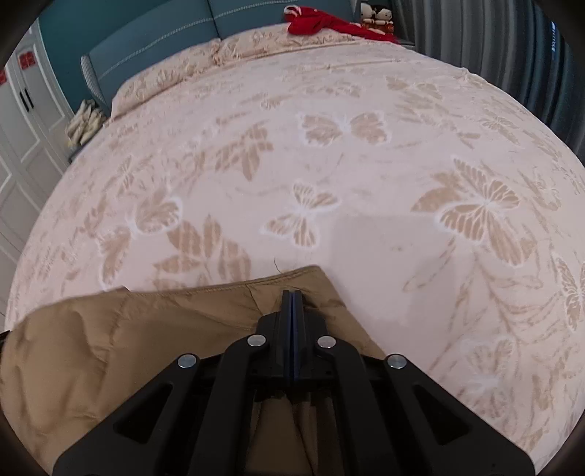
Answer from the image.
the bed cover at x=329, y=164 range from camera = 8.6 in
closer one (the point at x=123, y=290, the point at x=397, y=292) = the point at x=397, y=292
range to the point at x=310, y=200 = 7.6 in
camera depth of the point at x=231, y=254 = 6.9 in
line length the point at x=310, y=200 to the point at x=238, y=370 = 6.0 in
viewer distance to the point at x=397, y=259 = 5.8 in
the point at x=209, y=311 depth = 5.7 in
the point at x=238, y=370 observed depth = 2.4 in
